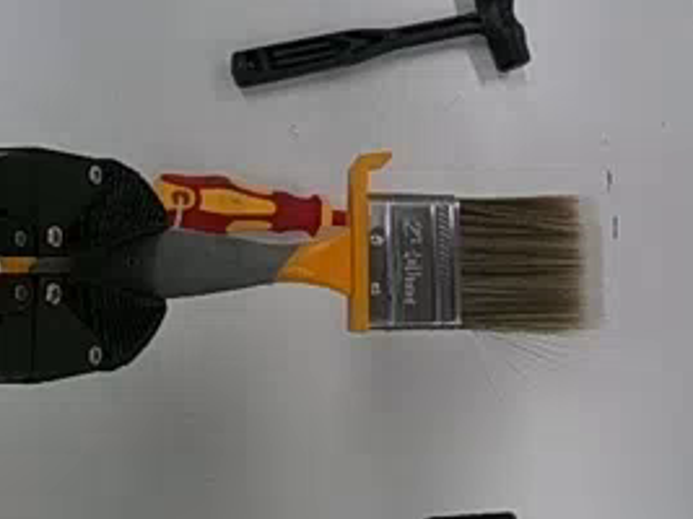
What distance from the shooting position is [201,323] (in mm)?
318

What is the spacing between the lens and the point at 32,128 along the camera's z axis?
293mm

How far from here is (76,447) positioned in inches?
11.48

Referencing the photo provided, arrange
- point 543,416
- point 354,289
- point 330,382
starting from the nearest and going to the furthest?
point 354,289 → point 330,382 → point 543,416

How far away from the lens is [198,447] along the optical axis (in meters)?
0.31

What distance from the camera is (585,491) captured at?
0.41 metres

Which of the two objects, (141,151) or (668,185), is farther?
(668,185)

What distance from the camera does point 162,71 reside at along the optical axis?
1.045 ft

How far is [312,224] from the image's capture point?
0.33m

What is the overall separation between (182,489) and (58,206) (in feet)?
0.72

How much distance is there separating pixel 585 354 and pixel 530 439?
7.7cm

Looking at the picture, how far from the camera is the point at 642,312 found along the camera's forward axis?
0.44 m

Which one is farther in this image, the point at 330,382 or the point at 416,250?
the point at 330,382

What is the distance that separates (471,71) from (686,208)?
0.736 feet

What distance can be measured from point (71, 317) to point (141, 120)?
0.636ft

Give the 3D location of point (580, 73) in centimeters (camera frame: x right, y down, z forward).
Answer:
(17.8, -14.2, 43.1)

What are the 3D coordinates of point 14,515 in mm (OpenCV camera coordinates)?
(-168, 130, 279)

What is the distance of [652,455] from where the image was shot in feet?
1.43

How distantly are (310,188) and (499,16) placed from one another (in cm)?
17.8

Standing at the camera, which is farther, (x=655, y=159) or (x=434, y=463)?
(x=655, y=159)

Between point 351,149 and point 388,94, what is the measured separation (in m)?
0.05

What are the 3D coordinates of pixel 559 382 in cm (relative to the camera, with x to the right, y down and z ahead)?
(15.4, 9.0, 40.8)

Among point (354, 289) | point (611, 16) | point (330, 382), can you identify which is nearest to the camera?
point (354, 289)
